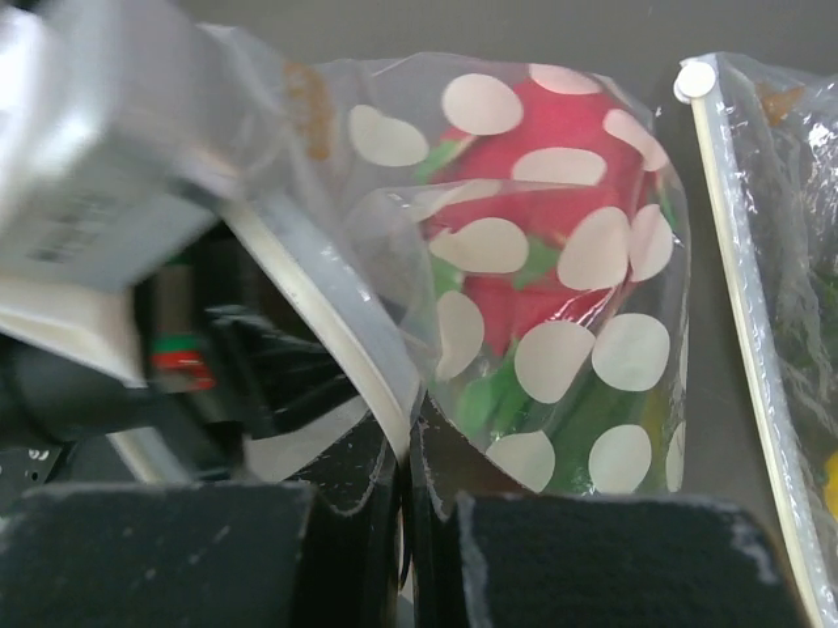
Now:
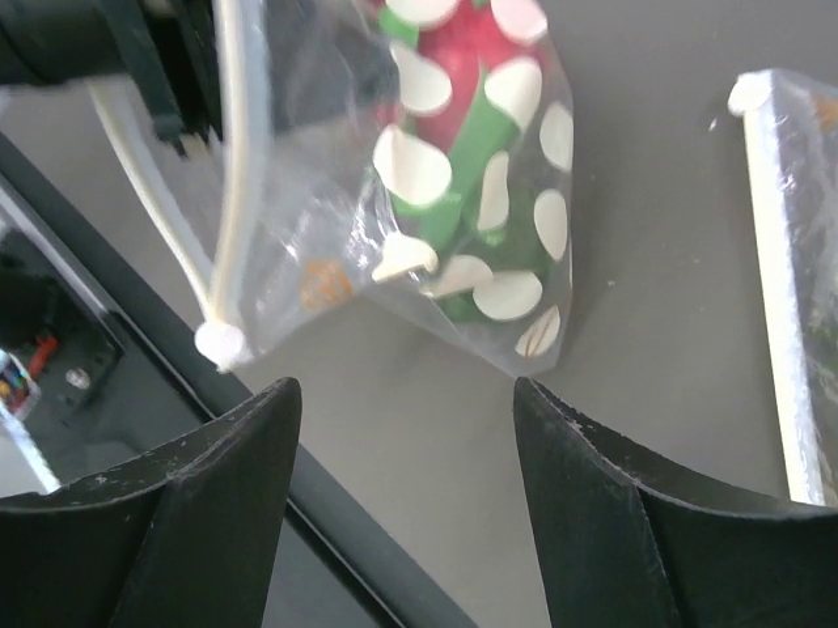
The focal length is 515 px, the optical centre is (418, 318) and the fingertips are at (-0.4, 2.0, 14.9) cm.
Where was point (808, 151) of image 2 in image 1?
[760, 140]
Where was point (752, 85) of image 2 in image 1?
[696, 71]
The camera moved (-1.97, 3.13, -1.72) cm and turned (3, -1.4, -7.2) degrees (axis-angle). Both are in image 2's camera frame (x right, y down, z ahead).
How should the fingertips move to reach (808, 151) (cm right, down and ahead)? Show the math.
Match in image 1: (760, 140)
Lens distortion: small
With the camera's turn undone = (760, 140) rotated by (-3, 1.4, 7.2) degrees = (791, 212)
Disparity in y = 212 - 151 = 61 px
Pixels from centre = 212 - 318 = -106 px
Depth = (focal length * move down - pixels from centre * move ahead) / disparity = (515 * 3.13 - (-106) * (-1.72)) / 61 = (1611.95 - 182.32) / 61 = 1429.63 / 61 = 23.4 cm
Right of the camera ~ 18.0 cm
Down from the camera ~ -7.7 cm
Offset = (right, down, depth) - fingertips = (18.0, -7.7, 23.4) - (-0.4, 2.0, 14.9) = (18.4, -9.7, 8.5) cm
Between the fingers? no
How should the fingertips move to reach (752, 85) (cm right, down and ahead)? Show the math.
Match in image 1: (696, 71)
Lens distortion: small
With the camera's turn undone = (696, 71) rotated by (-3, 1.4, 7.2) degrees = (733, 137)
Disparity in y = 137 - 85 = 52 px
Pixels from centre = 137 - 318 = -181 px
Depth = (focal length * move down - pixels from centre * move ahead) / disparity = (515 * 3.13 - (-181) * (-1.72)) / 52 = (1611.95 - 311.32) / 52 = 1300.63 / 52 = 25.0 cm
Right of the camera ~ 16.4 cm
Down from the camera ~ -11.5 cm
Offset = (right, down, depth) - fingertips = (16.4, -11.5, 25.0) - (-0.4, 2.0, 14.9) = (16.8, -13.5, 10.1) cm
Between the fingers? no
